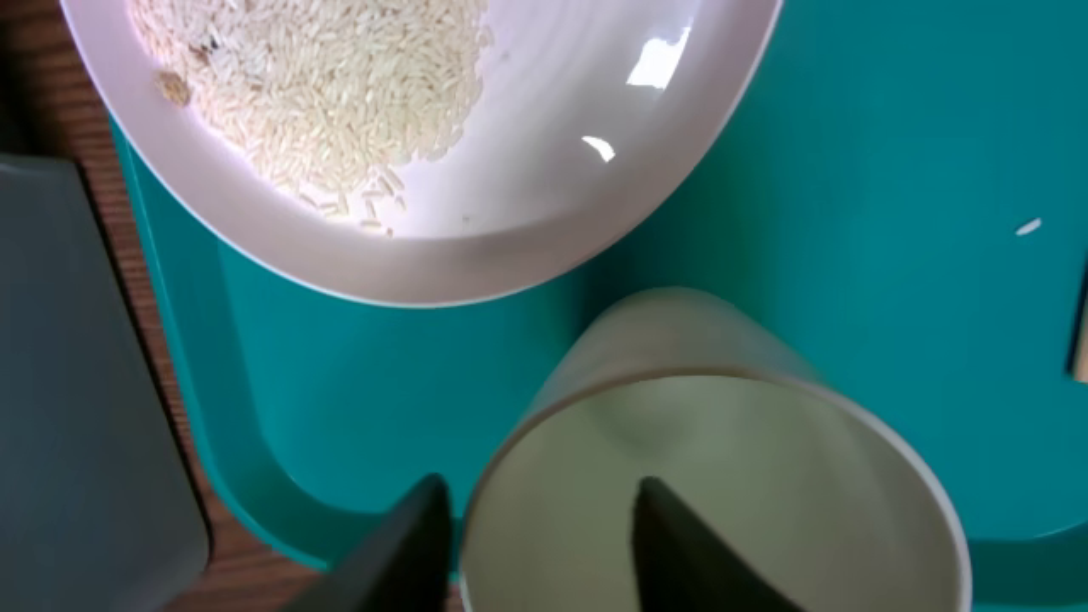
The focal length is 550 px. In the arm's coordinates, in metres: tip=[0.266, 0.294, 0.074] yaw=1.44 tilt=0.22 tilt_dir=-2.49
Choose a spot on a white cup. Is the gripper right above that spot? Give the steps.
White cup: pixel (682, 400)
Where the gripper would land: (579, 349)
Offset right in the picture ≈ 0.032 m
Offset up in the picture ≈ -0.010 m
Picture right, in the arm's axes = (cos(yaw), sin(yaw)) = (cos(1.44), sin(1.44)) = (0.130, 0.991)
Picture up, in the arm's axes = (-sin(yaw), cos(yaw)) = (-0.991, 0.130)
Move = offset right × picture right + offset up × picture up = 0.032 × (0.130, 0.991) + (-0.010) × (-0.991, 0.130) = (0.014, 0.030) m
New position = tip + move = (0.266, 0.294) + (0.014, 0.030) = (0.280, 0.324) m
Distance to move = √(0.014² + 0.030²) = 0.033 m
Lined up (within 0.02 m)? 0.033 ≥ 0.02, so no
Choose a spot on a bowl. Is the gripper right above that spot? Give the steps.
Bowl: pixel (617, 75)
Where the gripper would land: (579, 349)
Offset right in the picture ≈ 0.009 m
Offset up in the picture ≈ 0.078 m
Picture right, in the arm's axes = (cos(yaw), sin(yaw)) = (cos(1.44), sin(1.44)) = (0.130, 0.991)
Picture up, in the arm's axes = (-sin(yaw), cos(yaw)) = (-0.991, 0.130)
Move = offset right × picture right + offset up × picture up = 0.009 × (0.130, 0.991) + 0.078 × (-0.991, 0.130) = (-0.076, 0.019) m
New position = tip + move = (0.266, 0.294) + (-0.076, 0.019) = (0.190, 0.313) m
Distance to move = √((-0.076)² + 0.019²) = 0.078 m
Lined up (within 0.02 m)? 0.078 ≥ 0.02, so no
